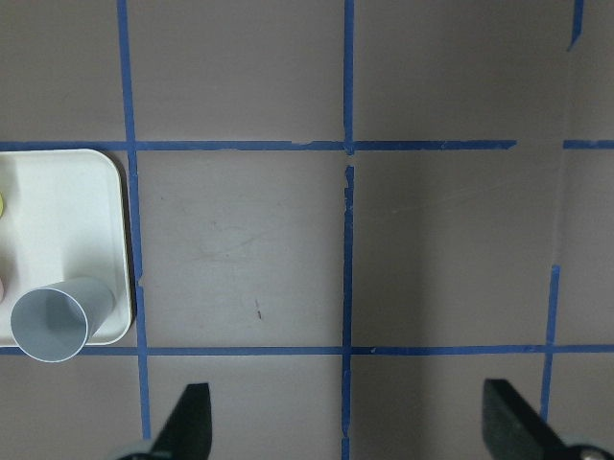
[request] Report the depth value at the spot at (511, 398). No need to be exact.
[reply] 0.13 metres
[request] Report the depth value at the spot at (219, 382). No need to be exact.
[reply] 0.53 metres
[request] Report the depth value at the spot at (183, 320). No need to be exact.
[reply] 0.52 metres
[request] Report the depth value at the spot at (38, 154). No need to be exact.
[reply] 0.49 metres
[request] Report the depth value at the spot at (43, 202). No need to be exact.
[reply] 0.50 metres
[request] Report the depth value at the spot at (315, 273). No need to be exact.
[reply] 0.51 metres
